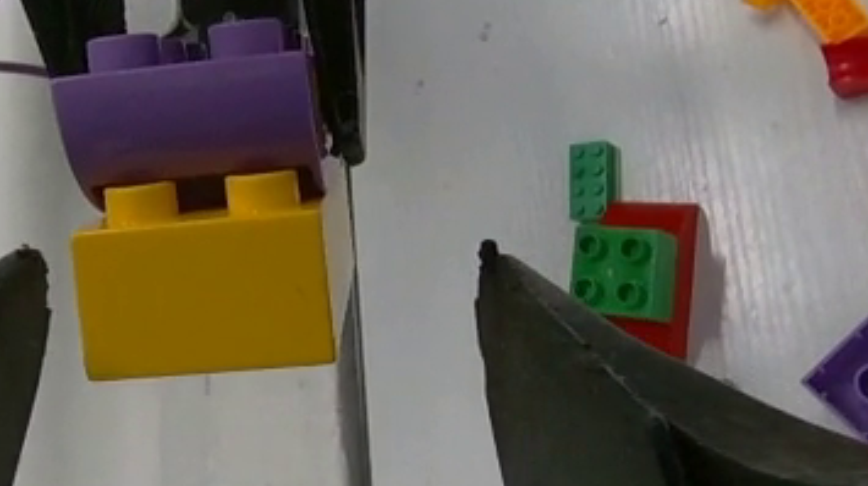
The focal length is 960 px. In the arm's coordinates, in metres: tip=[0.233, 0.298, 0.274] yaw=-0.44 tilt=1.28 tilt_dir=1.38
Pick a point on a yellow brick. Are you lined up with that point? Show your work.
Yellow brick: at (206, 284)
Going straight down, the gripper lands at: (763, 385)
Gap right in the picture: about 0.017 m, ignoring height (the point only appears left of the landing spot because of the viewpoint)
Gap up in the picture: about -0.008 m, ignoring height (the point only appears above the landing spot because of the viewpoint)
Picture right, in the arm's axes = (cos(yaw), sin(yaw)) = (cos(-0.44), sin(-0.44)) = (0.905, -0.426)
Picture up, in the arm's axes = (-sin(yaw), cos(yaw)) = (0.426, 0.905)
Move = gap right * picture right + gap up * picture up = 0.017 * (0.905, -0.426) + (-0.008) * (0.426, 0.905) = (0.012, -0.014) m
Goal = tip + move = (0.233, 0.298) + (0.012, -0.014) = (0.245, 0.284) m
Distance to move = sqrt(0.012^2 + (-0.014)^2) = 0.018 m
Lined up (within 0.02 m)? 0.018 < 0.02, so yes
